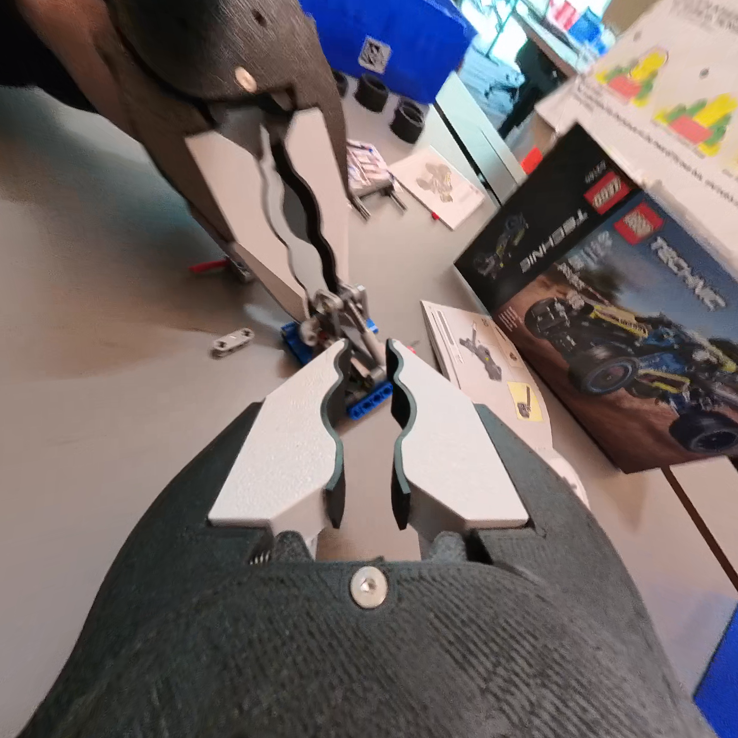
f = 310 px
which one is more distant the surface at (110, 558) or the surface at (623, 546)
=> surface at (623, 546)
How far is the surface at (628, 153) from where the picture was taken? Answer in centimetres. Number only.
=> 31.4
From where this photo was taken, how far away is the surface at (24, 450)? Answer in centimetres. Number only.
=> 12.7
please estimate depth for the surface at (603, 284)
Answer in centimetres. Number only.
=> 24.0
need distance the surface at (24, 450) to the surface at (623, 546)
Answer in centimetres. Number only.
=> 38.0
Is the surface at (58, 6) less than 6 cm away from where the picture was taken?
=> No
